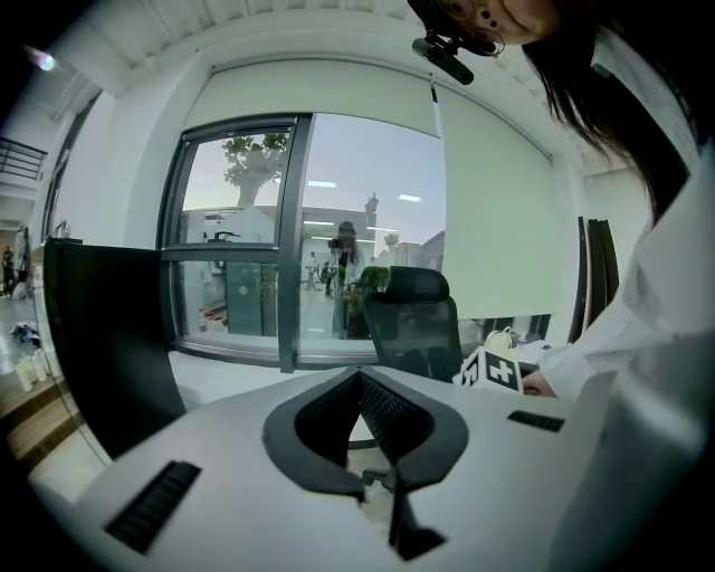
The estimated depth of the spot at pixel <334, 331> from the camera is 994 millimeters.
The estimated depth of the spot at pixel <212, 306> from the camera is 935 millimeters.
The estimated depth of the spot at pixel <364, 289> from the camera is 964 millimeters.
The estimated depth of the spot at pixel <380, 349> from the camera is 656 millimeters.
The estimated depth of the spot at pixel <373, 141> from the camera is 819 millimeters.
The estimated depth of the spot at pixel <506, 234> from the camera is 960 millimeters.
